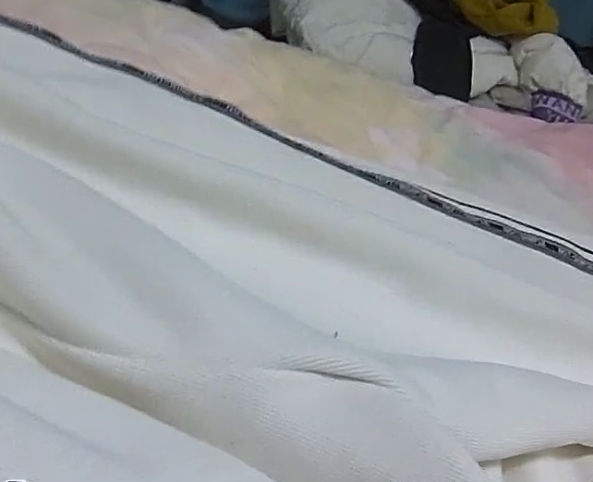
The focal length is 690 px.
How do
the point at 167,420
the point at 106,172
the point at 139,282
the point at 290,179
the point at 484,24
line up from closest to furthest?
1. the point at 167,420
2. the point at 139,282
3. the point at 106,172
4. the point at 290,179
5. the point at 484,24

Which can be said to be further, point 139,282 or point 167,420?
point 139,282

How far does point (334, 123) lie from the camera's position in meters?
0.57

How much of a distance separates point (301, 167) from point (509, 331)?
15.4 cm

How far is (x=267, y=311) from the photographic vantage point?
9.47 inches

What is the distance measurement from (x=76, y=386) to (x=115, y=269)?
5.4cm

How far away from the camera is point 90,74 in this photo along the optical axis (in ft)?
1.26

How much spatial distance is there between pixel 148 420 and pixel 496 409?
15.6 centimetres

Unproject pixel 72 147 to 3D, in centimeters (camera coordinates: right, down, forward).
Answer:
(-11.0, -4.9, 32.8)

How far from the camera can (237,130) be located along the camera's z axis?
0.41m

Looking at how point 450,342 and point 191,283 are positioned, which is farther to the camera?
point 450,342

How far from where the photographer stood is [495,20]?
1.25 m

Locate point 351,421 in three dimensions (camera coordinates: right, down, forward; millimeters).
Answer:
(18, 56, 211)

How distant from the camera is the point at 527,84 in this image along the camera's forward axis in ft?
4.02

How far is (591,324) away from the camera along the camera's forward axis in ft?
1.32

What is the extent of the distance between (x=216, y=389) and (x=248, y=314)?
0.116 feet

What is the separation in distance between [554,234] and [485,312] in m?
0.23

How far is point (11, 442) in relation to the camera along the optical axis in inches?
6.19

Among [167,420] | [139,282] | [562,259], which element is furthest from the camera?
[562,259]

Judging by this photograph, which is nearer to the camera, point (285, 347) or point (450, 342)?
point (285, 347)

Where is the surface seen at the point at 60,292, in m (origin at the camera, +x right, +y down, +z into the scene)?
(-0.081, 0.017, 0.227)

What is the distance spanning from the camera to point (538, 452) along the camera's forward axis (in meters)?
0.29

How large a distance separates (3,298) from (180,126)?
7.08 inches
